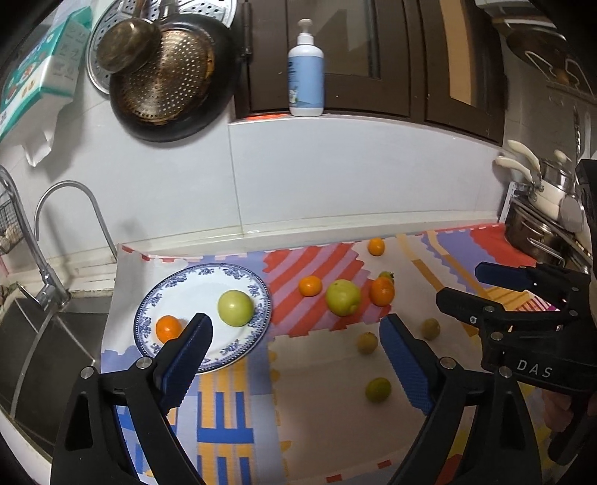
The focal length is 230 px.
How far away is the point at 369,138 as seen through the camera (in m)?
0.352

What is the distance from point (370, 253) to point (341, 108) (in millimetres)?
294

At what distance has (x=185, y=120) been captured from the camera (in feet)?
0.874

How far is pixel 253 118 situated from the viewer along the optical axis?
0.339 metres

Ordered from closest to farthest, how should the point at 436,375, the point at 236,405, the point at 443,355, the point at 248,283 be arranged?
the point at 436,375 < the point at 236,405 < the point at 443,355 < the point at 248,283

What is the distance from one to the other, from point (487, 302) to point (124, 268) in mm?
454

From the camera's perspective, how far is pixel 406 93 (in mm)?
359

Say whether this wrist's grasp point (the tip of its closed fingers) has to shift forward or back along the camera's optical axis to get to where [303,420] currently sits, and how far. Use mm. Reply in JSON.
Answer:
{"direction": "forward", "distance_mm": 59}

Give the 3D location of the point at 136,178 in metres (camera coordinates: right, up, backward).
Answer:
(-0.287, 0.135, -0.324)

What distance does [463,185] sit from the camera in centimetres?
42.6

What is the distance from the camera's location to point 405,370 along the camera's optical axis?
75 mm

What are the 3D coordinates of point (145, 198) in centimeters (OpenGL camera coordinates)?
(-27.7, 10.2, -34.9)

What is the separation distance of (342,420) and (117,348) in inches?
13.19

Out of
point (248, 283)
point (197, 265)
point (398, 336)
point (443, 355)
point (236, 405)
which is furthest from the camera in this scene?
point (197, 265)

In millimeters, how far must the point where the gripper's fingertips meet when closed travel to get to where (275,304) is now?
207

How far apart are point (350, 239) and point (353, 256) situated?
41 mm

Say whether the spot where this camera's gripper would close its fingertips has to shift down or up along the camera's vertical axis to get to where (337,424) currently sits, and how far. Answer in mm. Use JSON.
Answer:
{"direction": "down", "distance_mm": 139}

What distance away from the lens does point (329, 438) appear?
0.171 metres

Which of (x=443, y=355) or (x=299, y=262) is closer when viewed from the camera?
(x=443, y=355)

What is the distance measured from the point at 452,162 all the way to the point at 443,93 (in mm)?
177

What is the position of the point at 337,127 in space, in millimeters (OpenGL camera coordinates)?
(70, 210, -336)

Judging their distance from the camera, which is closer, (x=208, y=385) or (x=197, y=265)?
(x=208, y=385)

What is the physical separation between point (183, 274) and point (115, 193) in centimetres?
21.4

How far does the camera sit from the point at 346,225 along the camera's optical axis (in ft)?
1.434

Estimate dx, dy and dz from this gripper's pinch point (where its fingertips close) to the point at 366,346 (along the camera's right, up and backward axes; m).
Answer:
(0.083, -0.074, -0.115)

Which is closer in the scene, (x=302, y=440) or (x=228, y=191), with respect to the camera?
(x=302, y=440)

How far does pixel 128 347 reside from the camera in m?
0.254
